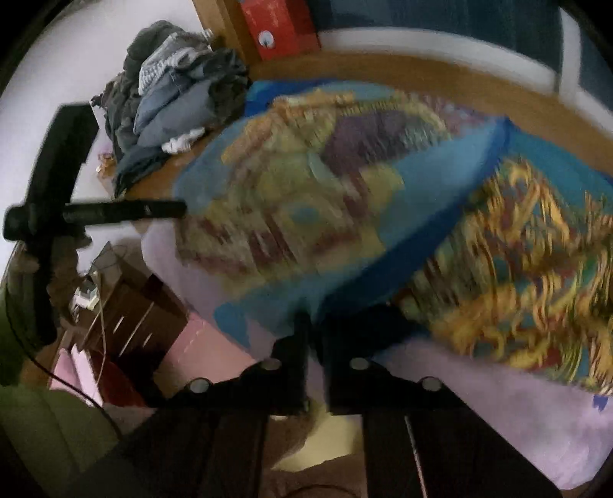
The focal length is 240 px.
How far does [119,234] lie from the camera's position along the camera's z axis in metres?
0.877

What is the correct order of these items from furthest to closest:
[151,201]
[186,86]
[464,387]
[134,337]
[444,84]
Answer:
[134,337], [186,86], [444,84], [151,201], [464,387]

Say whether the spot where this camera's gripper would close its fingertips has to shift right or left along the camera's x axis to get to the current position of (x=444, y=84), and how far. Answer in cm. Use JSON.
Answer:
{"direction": "right", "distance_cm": 21.7}

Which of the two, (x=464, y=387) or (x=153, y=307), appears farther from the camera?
(x=153, y=307)

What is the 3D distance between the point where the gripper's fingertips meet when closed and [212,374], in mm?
989

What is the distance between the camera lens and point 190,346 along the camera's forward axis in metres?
0.986

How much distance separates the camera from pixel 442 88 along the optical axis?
0.849ft

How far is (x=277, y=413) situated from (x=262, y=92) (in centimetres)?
47.8

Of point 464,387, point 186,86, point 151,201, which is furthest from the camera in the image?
point 186,86

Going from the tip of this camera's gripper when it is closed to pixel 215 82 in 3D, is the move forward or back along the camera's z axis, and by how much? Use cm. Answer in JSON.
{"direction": "forward", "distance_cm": 24.4}

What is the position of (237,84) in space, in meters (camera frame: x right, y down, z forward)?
(-0.168, -0.411, 0.431)

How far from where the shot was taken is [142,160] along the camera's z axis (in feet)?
1.320

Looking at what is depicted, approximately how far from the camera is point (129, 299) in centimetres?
75.8

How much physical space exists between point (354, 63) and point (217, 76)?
0.301 metres

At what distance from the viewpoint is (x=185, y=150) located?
40.9 cm

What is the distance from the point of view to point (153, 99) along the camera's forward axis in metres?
0.353

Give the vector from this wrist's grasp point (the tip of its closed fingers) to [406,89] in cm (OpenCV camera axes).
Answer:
(16.3, -31.7, 16.6)

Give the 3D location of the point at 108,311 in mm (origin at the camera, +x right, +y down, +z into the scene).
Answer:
(-802, 215, 675)

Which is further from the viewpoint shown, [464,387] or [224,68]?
[224,68]

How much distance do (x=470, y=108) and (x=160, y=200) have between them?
430 mm

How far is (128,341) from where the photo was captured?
78.6 cm

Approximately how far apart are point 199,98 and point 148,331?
3.244 ft

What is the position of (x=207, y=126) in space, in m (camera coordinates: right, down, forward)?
(-0.209, -0.271, 0.401)

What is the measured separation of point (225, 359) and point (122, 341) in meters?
0.496

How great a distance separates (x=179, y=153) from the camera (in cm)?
42.5

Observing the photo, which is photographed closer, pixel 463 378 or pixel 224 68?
pixel 463 378

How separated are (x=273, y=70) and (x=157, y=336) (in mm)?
1155
